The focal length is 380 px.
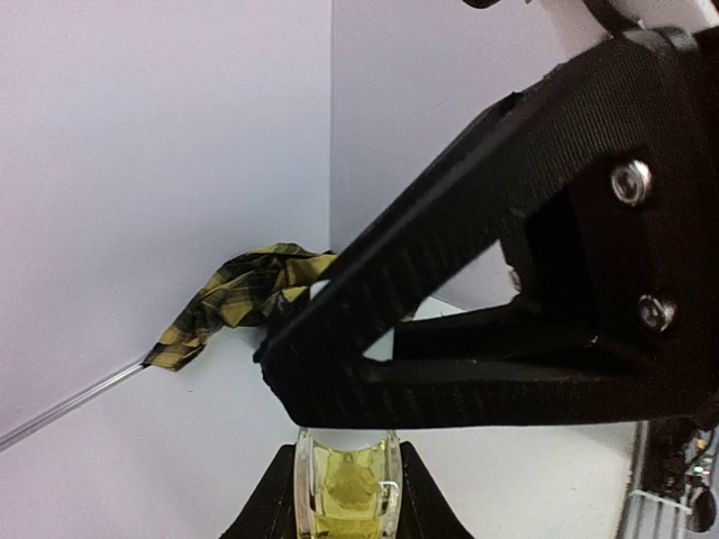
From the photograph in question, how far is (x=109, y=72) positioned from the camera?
414mm

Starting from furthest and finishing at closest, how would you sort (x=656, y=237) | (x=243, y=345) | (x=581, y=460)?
1. (x=243, y=345)
2. (x=581, y=460)
3. (x=656, y=237)

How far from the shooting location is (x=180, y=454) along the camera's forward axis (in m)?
0.423

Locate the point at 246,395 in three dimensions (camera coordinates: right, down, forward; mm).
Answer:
(-150, 194, 524)

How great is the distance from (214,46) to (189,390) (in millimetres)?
545

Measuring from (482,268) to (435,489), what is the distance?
0.669 metres

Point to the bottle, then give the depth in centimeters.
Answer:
(346,489), 6.9 centimeters

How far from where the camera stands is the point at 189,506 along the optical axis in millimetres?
357

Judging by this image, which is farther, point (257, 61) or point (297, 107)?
point (297, 107)

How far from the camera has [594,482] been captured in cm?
37.1

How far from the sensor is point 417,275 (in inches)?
2.01

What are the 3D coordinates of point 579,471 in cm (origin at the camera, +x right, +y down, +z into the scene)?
(30.3, 27.5, 39.1)

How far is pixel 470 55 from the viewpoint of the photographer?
565 millimetres

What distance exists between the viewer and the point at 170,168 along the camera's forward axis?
55.0cm

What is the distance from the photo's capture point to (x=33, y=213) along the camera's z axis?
1.284ft

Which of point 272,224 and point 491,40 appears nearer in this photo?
point 491,40

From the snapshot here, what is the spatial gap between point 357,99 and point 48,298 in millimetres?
671

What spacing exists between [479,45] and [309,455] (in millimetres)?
664
